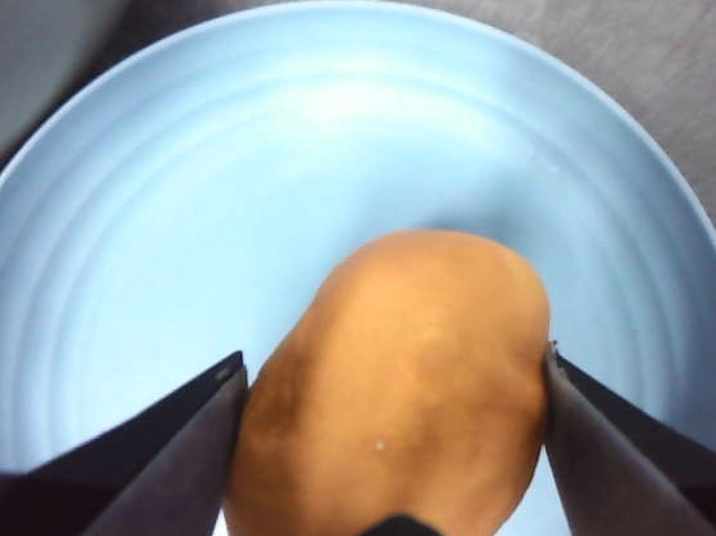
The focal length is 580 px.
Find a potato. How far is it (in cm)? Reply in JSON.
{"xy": [397, 402], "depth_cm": 9.7}
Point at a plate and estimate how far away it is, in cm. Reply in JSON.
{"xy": [169, 221], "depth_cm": 16.7}
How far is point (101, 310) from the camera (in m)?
0.163
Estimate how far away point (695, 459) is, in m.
0.087
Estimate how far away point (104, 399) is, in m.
0.160
